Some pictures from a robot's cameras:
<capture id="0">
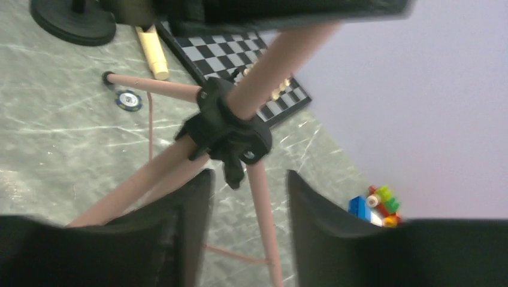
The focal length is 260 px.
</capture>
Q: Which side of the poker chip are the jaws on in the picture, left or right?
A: right
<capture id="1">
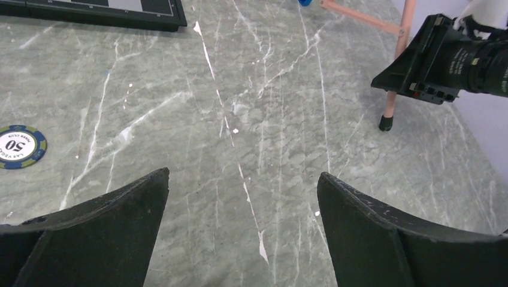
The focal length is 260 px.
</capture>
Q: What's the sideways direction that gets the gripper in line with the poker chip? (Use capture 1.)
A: left
